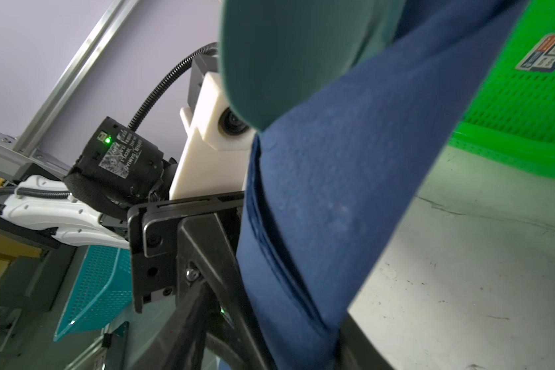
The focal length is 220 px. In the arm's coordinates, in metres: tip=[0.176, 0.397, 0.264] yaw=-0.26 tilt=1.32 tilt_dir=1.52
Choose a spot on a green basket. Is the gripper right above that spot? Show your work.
Green basket: pixel (517, 127)
Where the gripper would land: (253, 292)
Offset right in the image ≈ 0.206 m
Offset up in the image ≈ 0.176 m
Image right, in the arm's axes = (cos(yaw), sin(yaw)) = (cos(-0.26), sin(-0.26)) = (0.966, -0.257)
Image up, in the arm's axes = (-sin(yaw), cos(yaw)) = (0.257, 0.966)
Move = offset right * image right + offset up * image up = 0.206 * (0.966, -0.257) + 0.176 * (0.257, 0.966) = (0.244, 0.117) m
Goal = tip + move = (0.176, 0.397) + (0.244, 0.117) = (0.420, 0.514) m
Distance to move = sqrt(0.244^2 + 0.117^2) = 0.271 m
Lined up (within 0.02 m)? 0.271 >= 0.02, so no
